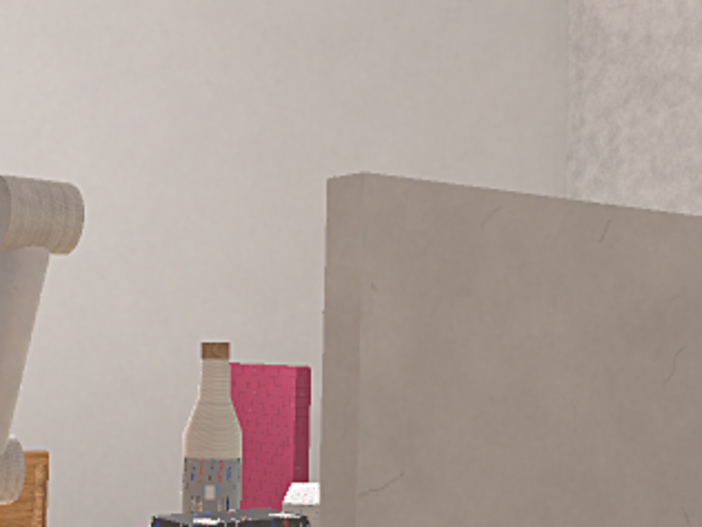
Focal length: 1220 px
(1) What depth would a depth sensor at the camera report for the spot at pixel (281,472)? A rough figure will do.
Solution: 8 feet
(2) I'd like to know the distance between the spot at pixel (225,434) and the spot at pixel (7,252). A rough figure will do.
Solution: 1 foot
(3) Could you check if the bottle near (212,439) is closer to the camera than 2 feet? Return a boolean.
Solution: false
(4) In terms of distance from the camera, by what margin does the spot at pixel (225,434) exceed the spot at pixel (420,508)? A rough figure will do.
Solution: 3 feet
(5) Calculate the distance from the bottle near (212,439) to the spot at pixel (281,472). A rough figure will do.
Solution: 4 feet
